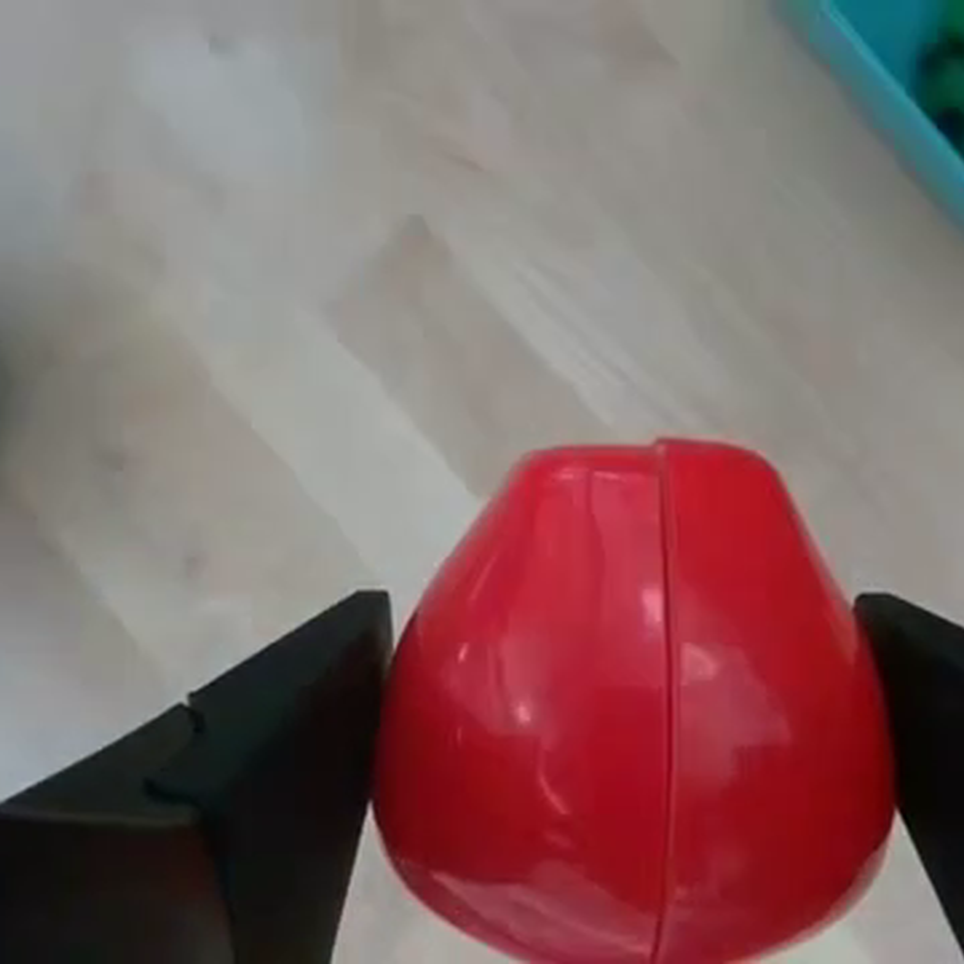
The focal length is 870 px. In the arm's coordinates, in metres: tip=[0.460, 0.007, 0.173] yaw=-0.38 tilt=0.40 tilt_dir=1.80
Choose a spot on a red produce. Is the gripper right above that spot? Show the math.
Red produce: pixel (630, 702)
Spot straight below the gripper: (638, 641)
Offset right in the image ≈ 0.004 m
Offset up in the image ≈ 0.001 m
Image right, in the arm's axes = (cos(yaw), sin(yaw)) = (cos(-0.38), sin(-0.38)) = (0.929, -0.371)
Image up, in the arm's axes = (-sin(yaw), cos(yaw)) = (0.371, 0.929)
Move = offset right * image right + offset up * image up = 0.004 * (0.929, -0.371) + 0.001 * (0.371, 0.929) = (0.004, -0.001) m
Target = tip + move = (0.460, 0.007) + (0.004, -0.001) = (0.464, 0.006) m
Length of the move = sqrt(0.004^2 + (-0.001)^2) = 0.004 m
Lined up (within 0.02 m)? 0.004 < 0.02, so yes
